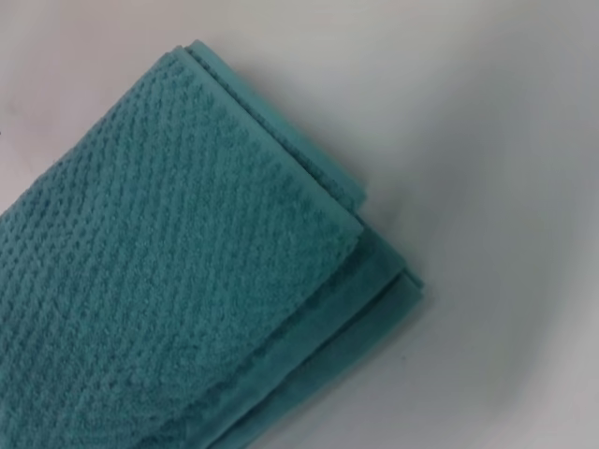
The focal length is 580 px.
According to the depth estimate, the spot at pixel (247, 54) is 271 millimetres from the camera.
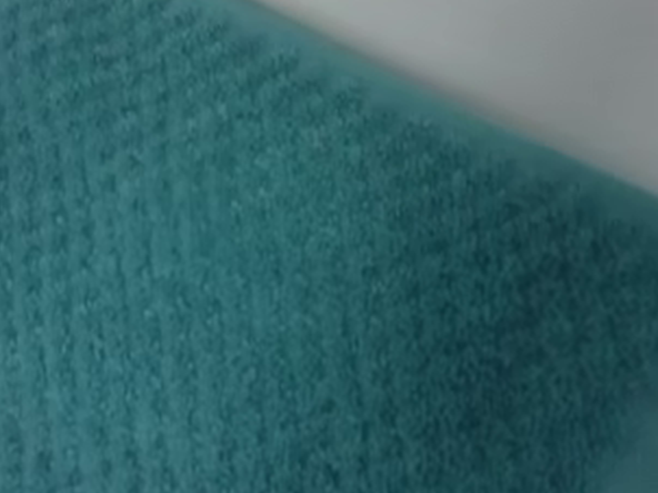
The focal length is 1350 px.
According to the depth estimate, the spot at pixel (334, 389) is 247 millimetres from the camera.
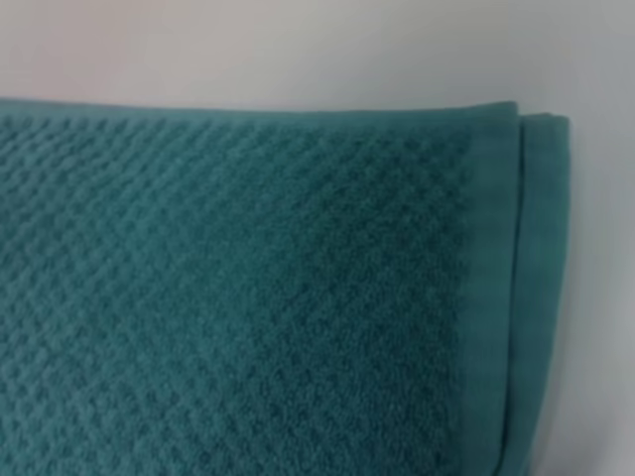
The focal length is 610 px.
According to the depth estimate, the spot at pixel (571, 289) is 175 millimetres from the camera.
